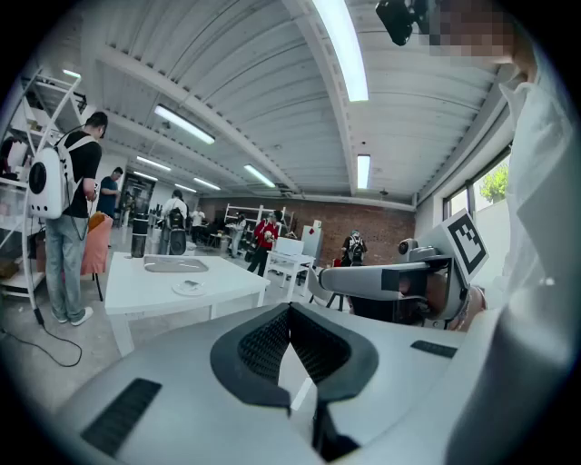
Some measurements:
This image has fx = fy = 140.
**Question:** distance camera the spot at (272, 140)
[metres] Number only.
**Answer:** 2.45

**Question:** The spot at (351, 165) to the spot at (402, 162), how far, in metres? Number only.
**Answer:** 1.04

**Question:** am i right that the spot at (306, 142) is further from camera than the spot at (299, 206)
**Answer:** No.

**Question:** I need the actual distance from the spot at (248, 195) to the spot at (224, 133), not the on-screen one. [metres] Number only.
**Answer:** 3.47

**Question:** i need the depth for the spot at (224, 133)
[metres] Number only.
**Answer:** 2.09

